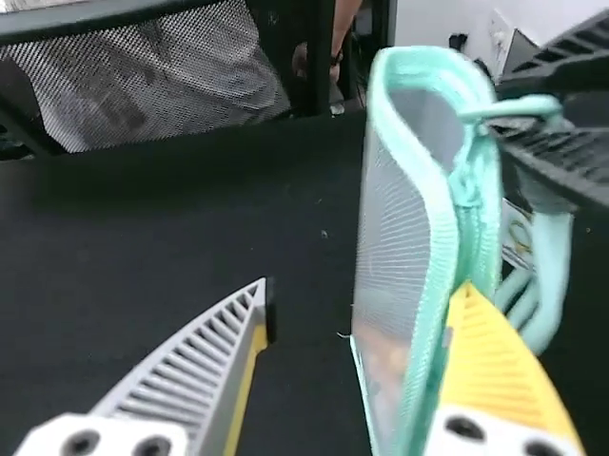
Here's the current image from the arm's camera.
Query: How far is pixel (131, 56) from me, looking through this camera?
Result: 50.0 cm from the camera.
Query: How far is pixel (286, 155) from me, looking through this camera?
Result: 46.0 cm from the camera.
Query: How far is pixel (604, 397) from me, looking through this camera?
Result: 27.8 cm from the camera.
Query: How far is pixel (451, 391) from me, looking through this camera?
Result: 8.9 cm from the camera.
